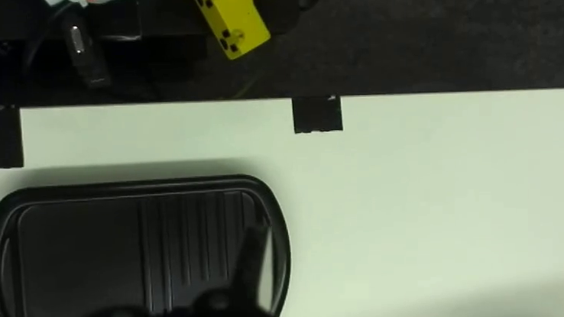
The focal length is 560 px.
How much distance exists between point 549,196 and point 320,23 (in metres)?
0.84

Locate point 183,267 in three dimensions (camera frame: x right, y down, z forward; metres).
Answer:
(-0.090, 0.101, 0.518)

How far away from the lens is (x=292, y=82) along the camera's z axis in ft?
4.33

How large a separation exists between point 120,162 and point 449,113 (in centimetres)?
33.2

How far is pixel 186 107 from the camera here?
1.724 feet

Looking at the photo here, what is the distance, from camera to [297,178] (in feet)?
1.79

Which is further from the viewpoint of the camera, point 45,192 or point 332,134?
point 332,134

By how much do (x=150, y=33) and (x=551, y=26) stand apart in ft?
4.32

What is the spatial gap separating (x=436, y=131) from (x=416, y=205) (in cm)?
8.1

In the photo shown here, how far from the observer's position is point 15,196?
477mm

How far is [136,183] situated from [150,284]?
9.3 cm

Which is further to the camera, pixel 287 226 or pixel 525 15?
pixel 525 15

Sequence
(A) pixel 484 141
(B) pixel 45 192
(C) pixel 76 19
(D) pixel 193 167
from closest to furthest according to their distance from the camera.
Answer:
(C) pixel 76 19 → (B) pixel 45 192 → (D) pixel 193 167 → (A) pixel 484 141

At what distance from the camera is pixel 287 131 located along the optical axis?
0.55 metres

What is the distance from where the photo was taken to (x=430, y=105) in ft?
1.90

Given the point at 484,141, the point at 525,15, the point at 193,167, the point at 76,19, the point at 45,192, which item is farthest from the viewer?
the point at 525,15

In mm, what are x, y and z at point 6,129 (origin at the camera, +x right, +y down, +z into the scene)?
(-233, -24, 491)

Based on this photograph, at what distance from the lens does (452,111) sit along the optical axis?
0.58m

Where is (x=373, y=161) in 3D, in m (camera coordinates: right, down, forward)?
(0.093, 0.003, 0.564)

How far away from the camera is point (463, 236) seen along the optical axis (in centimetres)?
58.6

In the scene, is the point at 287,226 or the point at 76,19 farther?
the point at 287,226

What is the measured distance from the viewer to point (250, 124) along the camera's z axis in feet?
1.76

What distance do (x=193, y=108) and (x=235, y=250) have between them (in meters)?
0.14
